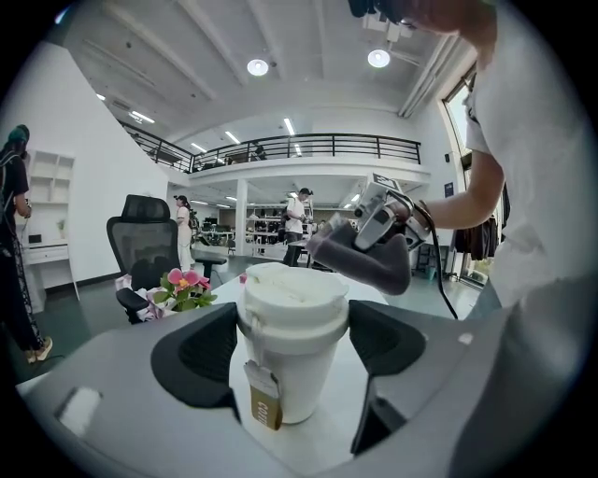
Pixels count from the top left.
Prompt: At what distance from the camera does pixel [258, 254] appear?
A) 9.35 meters B) 4.75 meters
Response: B

Prompt: Could you check which is nearer to the camera, pixel [408, 218] or pixel [263, 163]?
A) pixel [408, 218] B) pixel [263, 163]
Response: A

Prompt: Distance between pixel [243, 157] and pixel [357, 150] please
A) 8.02 meters B) 3.65 meters
Response: B

Prompt: which is nearer, pixel [174, 246] or pixel [243, 157]
A) pixel [243, 157] B) pixel [174, 246]
Response: B

Prompt: For this image, determine the depth of pixel [397, 123].
A) 9.55 meters B) 5.56 meters C) 3.23 meters D) 1.88 meters
Response: C

